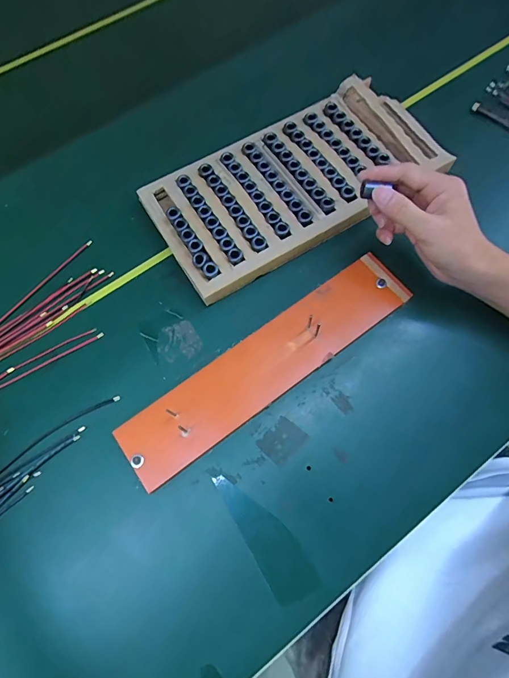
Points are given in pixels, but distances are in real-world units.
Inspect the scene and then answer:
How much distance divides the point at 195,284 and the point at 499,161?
0.445m

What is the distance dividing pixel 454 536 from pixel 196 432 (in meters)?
0.280

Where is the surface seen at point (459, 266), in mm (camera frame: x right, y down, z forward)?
(200, -71, 372)

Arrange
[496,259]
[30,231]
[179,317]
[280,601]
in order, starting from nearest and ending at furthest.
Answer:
[280,601] → [496,259] → [179,317] → [30,231]

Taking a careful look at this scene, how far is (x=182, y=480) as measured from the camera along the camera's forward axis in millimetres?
375

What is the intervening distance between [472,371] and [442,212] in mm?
166

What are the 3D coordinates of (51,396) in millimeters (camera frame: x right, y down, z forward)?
(-215, 61, 403)

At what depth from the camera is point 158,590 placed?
35.1 centimetres

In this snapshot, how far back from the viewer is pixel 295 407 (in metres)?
0.395

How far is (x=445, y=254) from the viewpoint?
368 mm

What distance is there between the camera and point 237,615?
334 millimetres

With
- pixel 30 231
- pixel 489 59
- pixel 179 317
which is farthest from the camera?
pixel 30 231

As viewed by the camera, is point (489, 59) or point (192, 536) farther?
point (489, 59)

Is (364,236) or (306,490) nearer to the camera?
(306,490)

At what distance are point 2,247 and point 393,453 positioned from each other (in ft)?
2.750

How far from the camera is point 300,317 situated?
0.418 m

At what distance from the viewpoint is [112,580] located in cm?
35.7

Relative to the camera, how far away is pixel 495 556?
1.154ft

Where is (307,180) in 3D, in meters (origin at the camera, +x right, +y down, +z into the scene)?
(0.064, -0.192, 0.461)

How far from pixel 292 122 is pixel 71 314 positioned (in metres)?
0.364

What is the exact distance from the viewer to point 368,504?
0.363 m

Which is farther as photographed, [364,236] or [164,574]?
[364,236]

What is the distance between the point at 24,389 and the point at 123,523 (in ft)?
0.574
